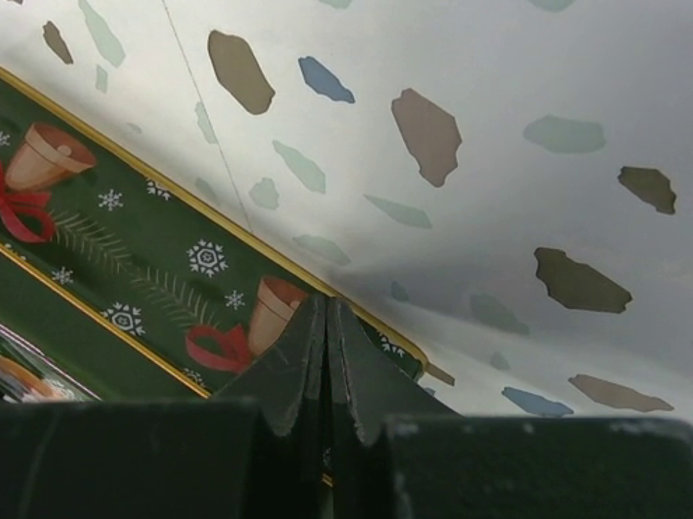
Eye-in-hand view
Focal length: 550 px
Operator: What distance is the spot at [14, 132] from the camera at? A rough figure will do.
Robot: It's about 6 inches away.
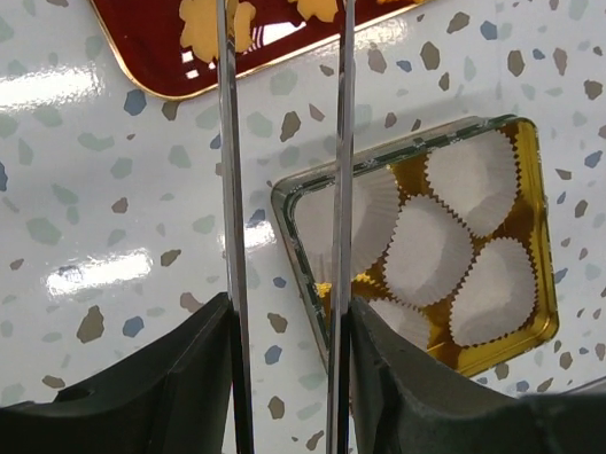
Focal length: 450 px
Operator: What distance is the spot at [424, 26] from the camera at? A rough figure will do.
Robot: It's about 12 inches away.
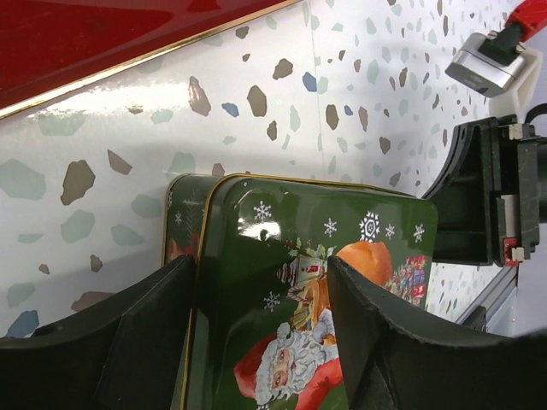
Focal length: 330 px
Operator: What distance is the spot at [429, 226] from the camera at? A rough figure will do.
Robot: It's about 9 inches away.
